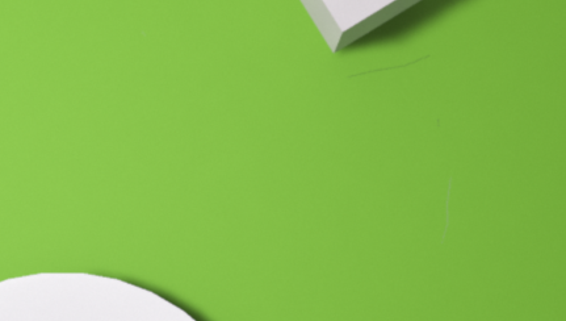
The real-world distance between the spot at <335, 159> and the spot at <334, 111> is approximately 2.2 centimeters.
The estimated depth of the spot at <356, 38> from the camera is 49.8 centimeters.
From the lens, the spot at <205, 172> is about 49.6 centimeters away.
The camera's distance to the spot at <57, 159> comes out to 49.6 centimeters.
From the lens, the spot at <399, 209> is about 49.7 centimeters away.
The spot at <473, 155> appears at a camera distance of 49.9 centimeters.
